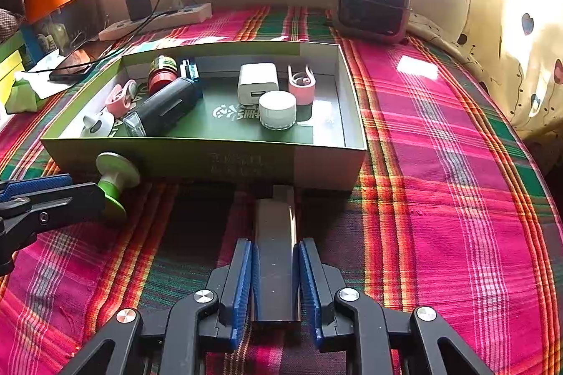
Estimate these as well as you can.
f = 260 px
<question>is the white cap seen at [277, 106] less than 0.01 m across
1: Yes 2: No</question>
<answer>2: No</answer>
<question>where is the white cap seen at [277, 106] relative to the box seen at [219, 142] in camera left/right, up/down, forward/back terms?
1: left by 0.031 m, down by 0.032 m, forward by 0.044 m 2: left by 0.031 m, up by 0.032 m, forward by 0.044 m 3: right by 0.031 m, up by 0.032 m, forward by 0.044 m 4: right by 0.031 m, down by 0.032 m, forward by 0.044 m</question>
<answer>3: right by 0.031 m, up by 0.032 m, forward by 0.044 m</answer>
